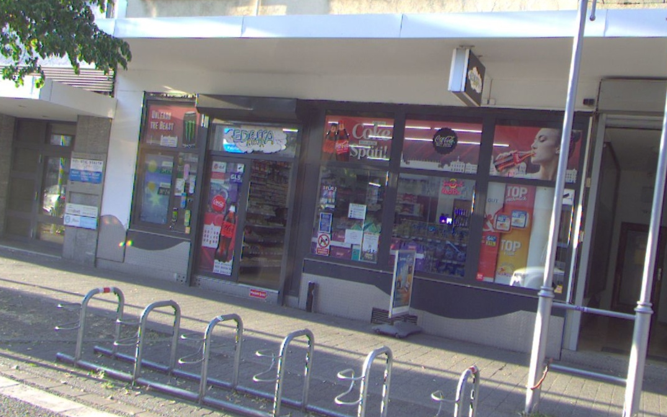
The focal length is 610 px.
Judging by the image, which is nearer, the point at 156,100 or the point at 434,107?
the point at 434,107

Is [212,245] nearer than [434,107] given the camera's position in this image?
No

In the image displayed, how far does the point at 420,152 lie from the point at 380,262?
5.63 feet

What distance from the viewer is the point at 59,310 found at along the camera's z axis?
7.95 m

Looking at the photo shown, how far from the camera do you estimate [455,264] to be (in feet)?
32.7

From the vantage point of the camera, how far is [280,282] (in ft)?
38.6

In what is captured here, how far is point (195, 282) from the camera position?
10930mm

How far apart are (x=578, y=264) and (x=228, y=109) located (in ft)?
19.8

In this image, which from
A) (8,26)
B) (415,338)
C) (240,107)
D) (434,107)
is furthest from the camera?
(240,107)

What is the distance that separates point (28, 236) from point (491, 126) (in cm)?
1164

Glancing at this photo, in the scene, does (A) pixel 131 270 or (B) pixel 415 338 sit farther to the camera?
(A) pixel 131 270

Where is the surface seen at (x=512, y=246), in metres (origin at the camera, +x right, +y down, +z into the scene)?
(2.53, 0.51, 8.43)

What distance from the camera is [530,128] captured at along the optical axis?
8334 mm

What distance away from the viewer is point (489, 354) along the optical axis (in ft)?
26.1

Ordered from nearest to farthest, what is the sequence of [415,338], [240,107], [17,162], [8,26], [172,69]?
[8,26] → [415,338] → [240,107] → [172,69] → [17,162]

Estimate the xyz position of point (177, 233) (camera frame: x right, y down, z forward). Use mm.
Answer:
(-2744, 440, 11210)

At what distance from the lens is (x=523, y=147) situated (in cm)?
837

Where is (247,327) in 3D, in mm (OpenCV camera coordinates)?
(-1112, 1504, 8114)

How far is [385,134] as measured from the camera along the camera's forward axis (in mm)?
9392

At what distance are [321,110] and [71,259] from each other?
235 inches

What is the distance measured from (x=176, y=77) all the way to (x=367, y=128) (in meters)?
4.01

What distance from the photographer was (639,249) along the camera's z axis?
1278cm

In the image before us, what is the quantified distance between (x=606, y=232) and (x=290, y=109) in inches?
301
